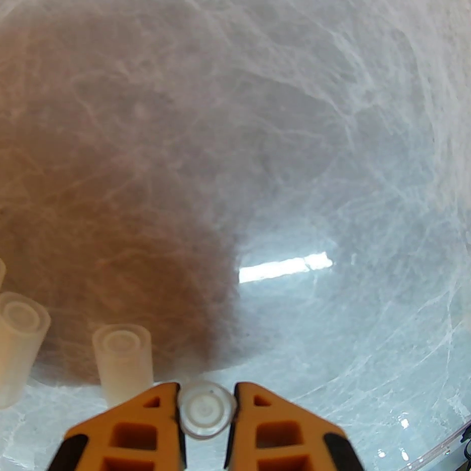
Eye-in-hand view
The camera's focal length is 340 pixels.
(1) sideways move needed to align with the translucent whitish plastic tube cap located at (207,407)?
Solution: Right by 0.7 centimeters
